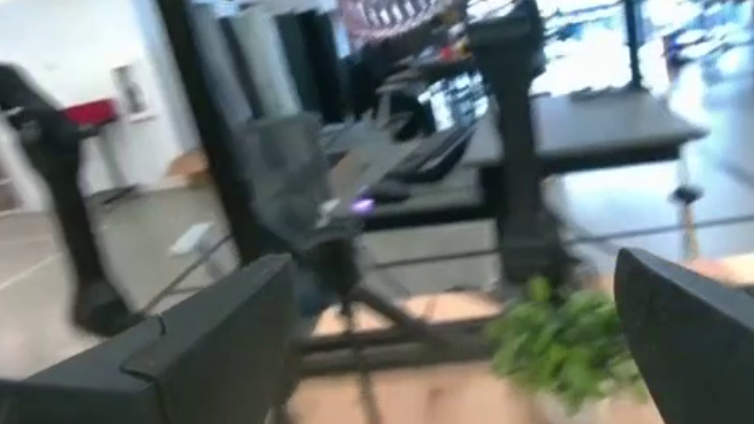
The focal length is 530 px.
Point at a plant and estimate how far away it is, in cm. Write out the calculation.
Location: (563, 356)
Edges: (539, 279), (577, 409)
Size in pixels = √((577 − 539)² + (409 − 279)²) = 135 px
Actual size ≈ 12.6 cm
Distance from the camera = focal length × actual size ÷ size in pixels = 530 × 12.6 ÷ 135 = 49.5 cm
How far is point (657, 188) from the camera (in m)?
3.15
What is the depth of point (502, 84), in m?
0.59
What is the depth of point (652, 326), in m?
0.09
